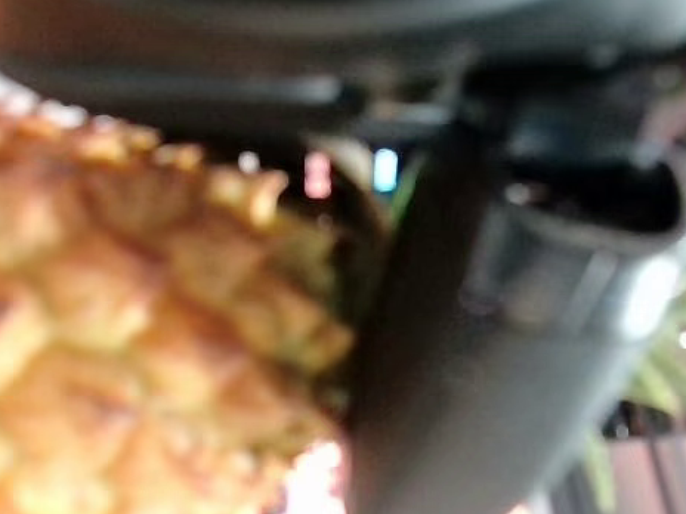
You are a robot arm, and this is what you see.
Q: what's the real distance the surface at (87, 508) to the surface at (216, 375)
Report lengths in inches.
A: 1.2 inches
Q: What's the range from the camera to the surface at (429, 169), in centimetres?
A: 6.4 centimetres
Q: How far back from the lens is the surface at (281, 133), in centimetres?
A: 7.2 centimetres
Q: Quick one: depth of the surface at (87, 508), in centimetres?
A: 6.6 centimetres
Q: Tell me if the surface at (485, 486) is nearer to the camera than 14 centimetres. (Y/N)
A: Y
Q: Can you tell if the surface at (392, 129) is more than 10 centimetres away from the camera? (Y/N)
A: N
